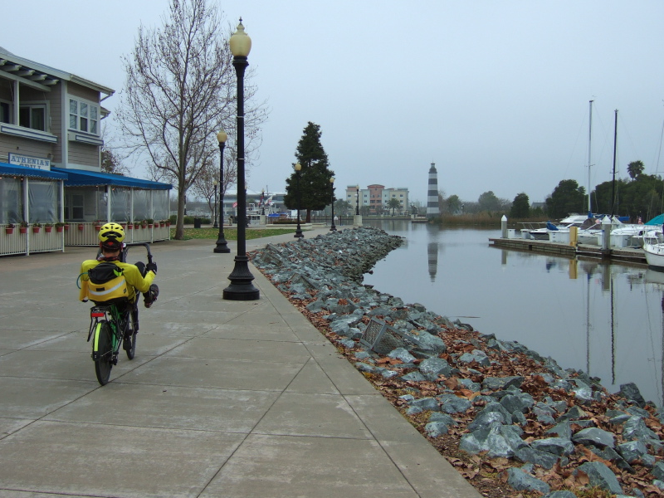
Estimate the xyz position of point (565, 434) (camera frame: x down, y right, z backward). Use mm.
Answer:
(1613, 2032, -5335)

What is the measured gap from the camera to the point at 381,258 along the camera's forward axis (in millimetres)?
35516

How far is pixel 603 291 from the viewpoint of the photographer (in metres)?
22.8

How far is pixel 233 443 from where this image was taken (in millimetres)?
4543

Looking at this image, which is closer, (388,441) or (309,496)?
(309,496)

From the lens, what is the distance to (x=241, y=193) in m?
11.5

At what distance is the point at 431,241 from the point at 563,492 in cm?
4960

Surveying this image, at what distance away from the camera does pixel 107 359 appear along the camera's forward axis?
5.84 m

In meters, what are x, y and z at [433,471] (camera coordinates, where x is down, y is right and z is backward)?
(1.53, 0.70, -4.20)

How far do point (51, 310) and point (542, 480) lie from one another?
27.1ft

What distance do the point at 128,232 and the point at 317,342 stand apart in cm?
2078

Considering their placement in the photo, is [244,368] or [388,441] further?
[244,368]

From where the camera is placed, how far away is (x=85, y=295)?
5862mm

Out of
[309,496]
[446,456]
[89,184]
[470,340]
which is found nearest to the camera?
[309,496]

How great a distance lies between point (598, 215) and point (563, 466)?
62502mm

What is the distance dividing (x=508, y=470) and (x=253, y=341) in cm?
449

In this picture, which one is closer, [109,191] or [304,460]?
[304,460]

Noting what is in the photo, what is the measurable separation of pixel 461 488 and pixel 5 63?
24491 mm

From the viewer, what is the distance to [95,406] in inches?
208

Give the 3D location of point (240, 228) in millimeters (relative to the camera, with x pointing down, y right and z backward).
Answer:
(-399, -1800, -12006)

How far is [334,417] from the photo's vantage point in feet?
17.2

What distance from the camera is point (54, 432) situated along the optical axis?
15.2ft

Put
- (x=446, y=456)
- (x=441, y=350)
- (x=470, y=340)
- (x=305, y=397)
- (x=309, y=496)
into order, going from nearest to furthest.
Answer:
(x=309, y=496) → (x=446, y=456) → (x=305, y=397) → (x=441, y=350) → (x=470, y=340)
